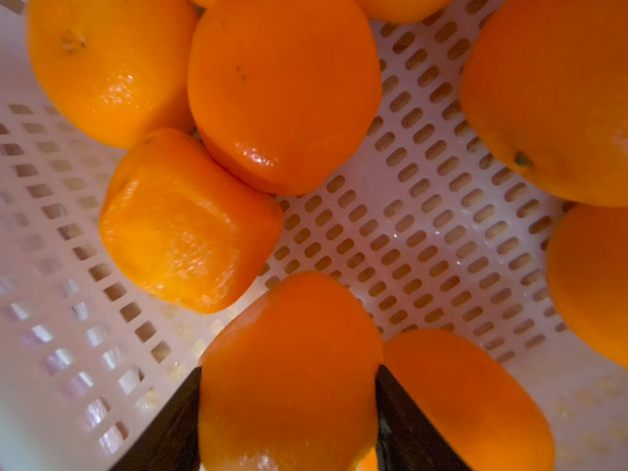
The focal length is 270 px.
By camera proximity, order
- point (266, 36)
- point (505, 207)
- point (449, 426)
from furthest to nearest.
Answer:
point (505, 207) > point (449, 426) > point (266, 36)

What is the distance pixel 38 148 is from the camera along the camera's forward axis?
9.9cm

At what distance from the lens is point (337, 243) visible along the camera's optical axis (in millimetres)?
153

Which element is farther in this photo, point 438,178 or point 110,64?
point 438,178

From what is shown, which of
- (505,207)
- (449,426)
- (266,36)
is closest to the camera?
(266,36)

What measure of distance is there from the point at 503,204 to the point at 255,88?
0.426 ft

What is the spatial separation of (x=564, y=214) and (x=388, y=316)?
9.6 cm

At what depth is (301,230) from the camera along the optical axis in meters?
0.153

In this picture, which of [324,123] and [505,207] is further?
[505,207]

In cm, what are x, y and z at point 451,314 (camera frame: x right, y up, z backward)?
(7.5, -4.0, -15.4)

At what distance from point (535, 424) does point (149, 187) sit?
0.563 ft

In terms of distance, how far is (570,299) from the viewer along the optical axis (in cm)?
11.8

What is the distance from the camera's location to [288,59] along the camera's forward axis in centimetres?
7.9

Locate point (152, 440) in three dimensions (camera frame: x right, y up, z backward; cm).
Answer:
(-3.9, -4.6, -6.2)

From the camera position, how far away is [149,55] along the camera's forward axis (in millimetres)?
86

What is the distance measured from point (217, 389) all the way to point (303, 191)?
0.068 m

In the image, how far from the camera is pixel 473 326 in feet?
0.506

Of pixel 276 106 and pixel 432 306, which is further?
pixel 432 306

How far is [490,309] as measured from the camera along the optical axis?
15.2 cm

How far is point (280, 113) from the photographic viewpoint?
0.273 ft

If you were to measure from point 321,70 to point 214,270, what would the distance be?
7.3cm

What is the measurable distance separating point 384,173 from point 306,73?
0.075 metres

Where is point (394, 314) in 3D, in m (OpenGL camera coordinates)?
(0.045, -0.042, -0.157)
